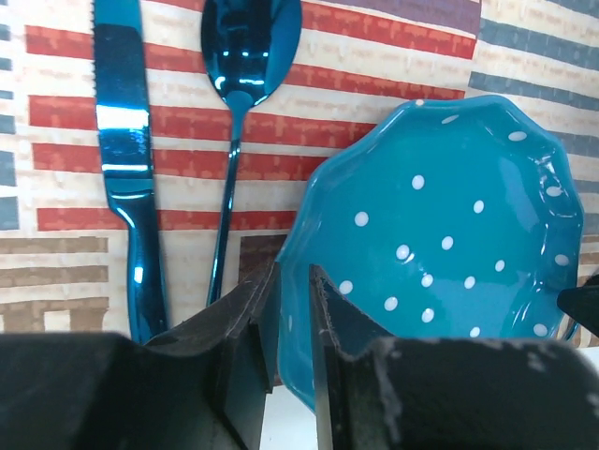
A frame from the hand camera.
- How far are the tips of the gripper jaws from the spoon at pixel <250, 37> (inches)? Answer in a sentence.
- Measured from the fingertips, the spoon at pixel <250, 37> is 3.6 in away.
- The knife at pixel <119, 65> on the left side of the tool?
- yes
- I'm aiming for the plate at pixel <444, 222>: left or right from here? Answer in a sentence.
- With respect to the fingers, the plate at pixel <444, 222> is located on the right.
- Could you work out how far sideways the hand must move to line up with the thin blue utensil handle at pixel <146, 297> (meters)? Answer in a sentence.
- Measured left/right from the fingertips, the thin blue utensil handle at pixel <146, 297> sits 0.067 m to the left.
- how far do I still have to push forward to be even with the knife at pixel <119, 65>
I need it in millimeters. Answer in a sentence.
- The approach depth from the fingertips to the knife at pixel <119, 65> is about 58 mm.
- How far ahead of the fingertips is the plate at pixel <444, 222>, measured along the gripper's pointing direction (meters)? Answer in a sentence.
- Only counting the approach direction, the plate at pixel <444, 222> is forward of the fingertip plane by 0.052 m.
